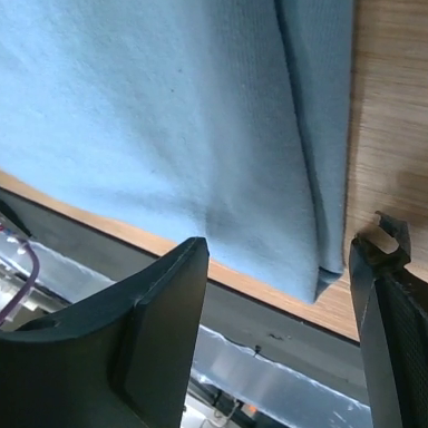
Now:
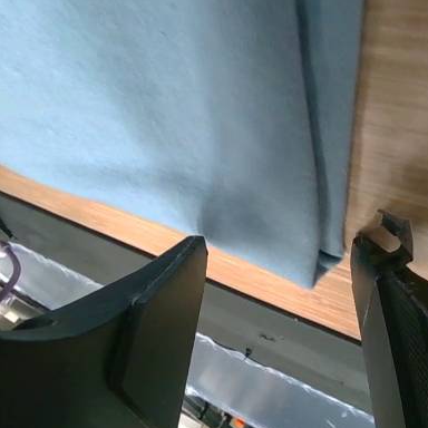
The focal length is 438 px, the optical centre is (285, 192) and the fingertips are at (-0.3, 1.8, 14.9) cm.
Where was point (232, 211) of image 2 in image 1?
[234, 232]
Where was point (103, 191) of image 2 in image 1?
[117, 210]
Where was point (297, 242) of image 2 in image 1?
[298, 265]
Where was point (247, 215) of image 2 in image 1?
[249, 238]
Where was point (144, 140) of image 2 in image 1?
[156, 172]
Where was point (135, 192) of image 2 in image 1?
[148, 214]
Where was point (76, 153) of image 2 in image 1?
[93, 178]
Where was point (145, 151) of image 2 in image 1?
[157, 180]
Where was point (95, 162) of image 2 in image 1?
[110, 186]
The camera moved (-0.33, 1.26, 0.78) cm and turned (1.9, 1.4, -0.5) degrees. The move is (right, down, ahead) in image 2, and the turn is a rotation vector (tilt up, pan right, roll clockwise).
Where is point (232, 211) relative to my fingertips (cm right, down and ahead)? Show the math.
Match in image 1: (234, 232)
Lens distortion: small
Without the rotation = (234, 232) rotated by (-1.9, -1.4, 0.5) degrees = (223, 246)
Parallax in y = 246 − 211 = 35 px
Pixels from centre = 246 − 192 = 54 px
Depth = (focal length × move down − pixels from centre × move ahead) / parallax = (438 × 1.26 − 54 × 0.78) / 35 = (551.88 − 42.12) / 35 = 509.76 / 35 = 14.6 cm
Right of the camera = (x − centre x) × depth / focal length = (232 − 285) × 14.6 / 438 = -1.8 cm
Down from the camera = (y − centre y) × depth / focal length = (211 − 192) × 14.6 / 438 = 0.6 cm
From the fingertips = (right, down, depth) − fingertips = (-1.8, 0.6, 14.6) − (-0.3, 1.8, 14.9) = (-1.5, -1.2, -0.3) cm
If I closed now, would that point be between the fingertips? maybe
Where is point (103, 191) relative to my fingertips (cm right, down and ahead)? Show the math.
Match in image 1: (117, 210)
Lens distortion: small
Without the rotation = (117, 210) rotated by (-1.9, -1.4, 0.5) degrees = (104, 223)
Parallax in y = 223 − 191 = 32 px
Pixels from centre = 223 − 192 = 31 px
Depth = (focal length × move down − pixels from centre × move ahead) / parallax = (438 × 1.26 − 31 × 0.78) / 32 = (551.88 − 24.18) / 32 = 527.7 / 32 = 16.5 cm
Right of the camera = (x − centre x) × depth / focal length = (103 − 285) × 16.5 / 438 = -6.9 cm
Down from the camera = (y − centre y) × depth / focal length = (191 − 192) × 16.5 / 438 = 0.0 cm
From the fingertips = (right, down, depth) − fingertips = (-6.9, 0.0, 16.5) − (-0.3, 1.8, 14.9) = (-6.6, -1.8, 1.6) cm
If I closed now, would that point be between the fingertips? no
